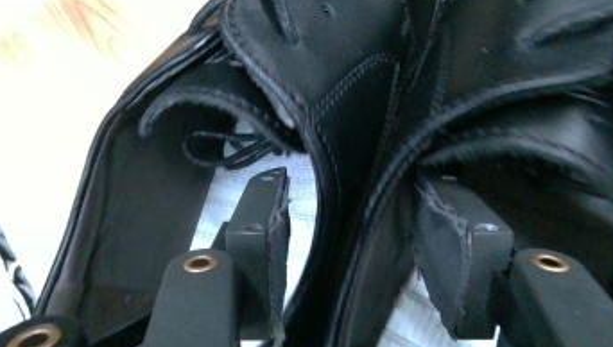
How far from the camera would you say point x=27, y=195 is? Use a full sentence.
Measured from the camera, point x=27, y=195 is 24.3 centimeters away.

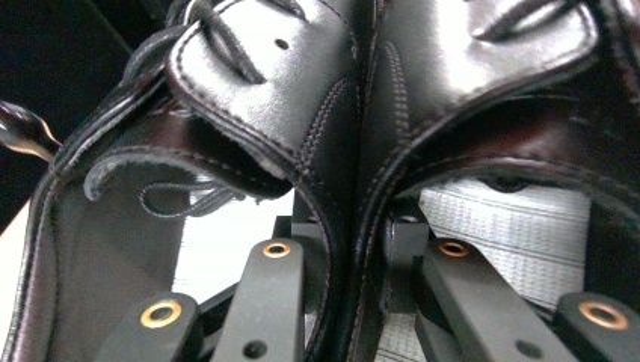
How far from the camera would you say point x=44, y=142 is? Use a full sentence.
Measured from the camera, point x=44, y=142 is 13.1 centimeters away.

